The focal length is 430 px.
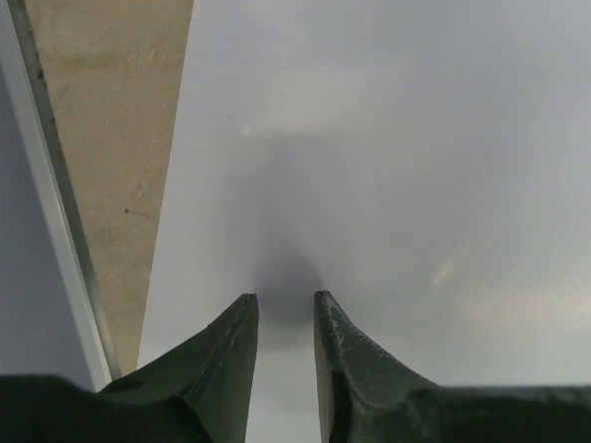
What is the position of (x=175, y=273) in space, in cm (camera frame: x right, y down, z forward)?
(-4.5, 2.0, 16.2)

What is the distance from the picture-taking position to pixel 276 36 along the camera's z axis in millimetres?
136

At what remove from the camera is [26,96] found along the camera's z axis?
169 mm

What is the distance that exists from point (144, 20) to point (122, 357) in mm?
128

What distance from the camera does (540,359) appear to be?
0.478ft

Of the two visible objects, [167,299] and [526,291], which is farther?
[167,299]

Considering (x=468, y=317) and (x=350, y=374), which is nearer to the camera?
(x=350, y=374)

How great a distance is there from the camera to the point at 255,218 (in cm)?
15.1

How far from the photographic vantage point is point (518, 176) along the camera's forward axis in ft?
0.436

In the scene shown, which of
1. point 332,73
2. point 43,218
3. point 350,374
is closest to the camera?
point 350,374

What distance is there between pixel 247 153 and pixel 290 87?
0.026 m

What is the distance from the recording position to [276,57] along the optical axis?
137 mm

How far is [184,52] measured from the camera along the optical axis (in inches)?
5.61

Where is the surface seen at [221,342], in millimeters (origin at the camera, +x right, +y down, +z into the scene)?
(-17, 27, 95)

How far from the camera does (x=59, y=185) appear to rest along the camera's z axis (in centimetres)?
17.9

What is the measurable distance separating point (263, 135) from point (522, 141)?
8.3 cm

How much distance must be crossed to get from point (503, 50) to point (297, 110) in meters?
0.065

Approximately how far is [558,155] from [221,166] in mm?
109

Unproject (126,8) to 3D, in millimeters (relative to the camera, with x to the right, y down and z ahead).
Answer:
(-56, -70, 143)

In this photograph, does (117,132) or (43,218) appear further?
(43,218)

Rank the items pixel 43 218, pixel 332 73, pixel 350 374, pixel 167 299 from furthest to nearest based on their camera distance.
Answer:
1. pixel 43 218
2. pixel 167 299
3. pixel 332 73
4. pixel 350 374

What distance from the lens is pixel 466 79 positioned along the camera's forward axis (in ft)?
0.423

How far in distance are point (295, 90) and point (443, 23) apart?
49 millimetres
